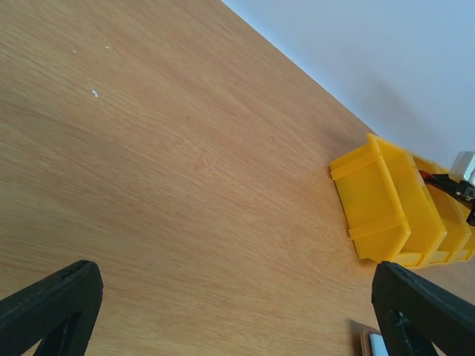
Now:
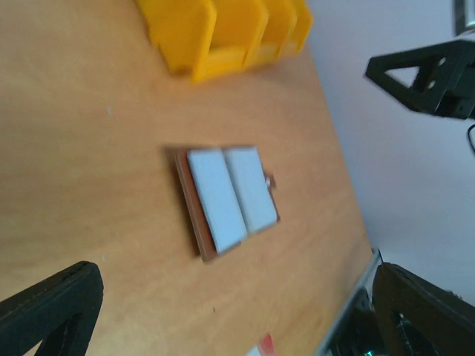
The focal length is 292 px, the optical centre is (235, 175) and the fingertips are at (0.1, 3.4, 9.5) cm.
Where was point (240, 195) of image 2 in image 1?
out of view
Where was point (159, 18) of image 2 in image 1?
[360, 223]
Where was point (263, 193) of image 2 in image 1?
out of view
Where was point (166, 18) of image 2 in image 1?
[366, 224]
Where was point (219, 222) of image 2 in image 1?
out of view
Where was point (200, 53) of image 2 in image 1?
[391, 254]
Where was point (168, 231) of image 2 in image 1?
out of view
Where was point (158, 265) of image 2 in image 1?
out of view
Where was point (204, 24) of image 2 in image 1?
[399, 236]
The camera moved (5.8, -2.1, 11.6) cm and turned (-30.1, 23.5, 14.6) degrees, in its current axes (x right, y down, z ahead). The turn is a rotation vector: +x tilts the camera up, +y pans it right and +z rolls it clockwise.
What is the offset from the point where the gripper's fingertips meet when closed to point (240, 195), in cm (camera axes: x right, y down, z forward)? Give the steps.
In image 1: out of view, so can't triangulate
Depth by eye ≈ 31.5 cm
Right of the camera = (x - centre x) * depth / focal length = (240 - 235) * 31.5 / 292 = 0.5 cm
Down from the camera = (y - centre y) * depth / focal length = (195 - 175) * 31.5 / 292 = 2.2 cm
Offset = (right, down, depth) - fingertips = (0.5, 2.2, 31.5) - (0.1, 3.4, 9.5) = (0.4, -1.2, 22.0) cm
If I closed now, would that point be between the fingertips? no
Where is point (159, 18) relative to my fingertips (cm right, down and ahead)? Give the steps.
In image 1: (360, 223)
Lens distortion: small
Corrected for the turn = (360, 223) rotated by (30.1, -23.5, -14.6) degrees = (224, 48)
Parallax in x = 224 - 159 = 65 px
Pixels from centre = 224 - 235 = -11 px
Depth = (focal length * move right - pixels from centre * move ahead) / parallax = (292 * 5.8 - (-11) * 11.6) / 65 = (1693.6 - (-127.6)) / 65 = 1821.2 / 65 = 28.0 cm
Right of the camera ≈ -7.3 cm
Down from the camera ≈ -15.3 cm
Offset = (right, down, depth) - fingertips = (-7.3, -15.3, 28.0) - (0.1, 3.4, 9.5) = (-7.4, -18.7, 18.5) cm
If I closed now, would that point be between the fingertips? no
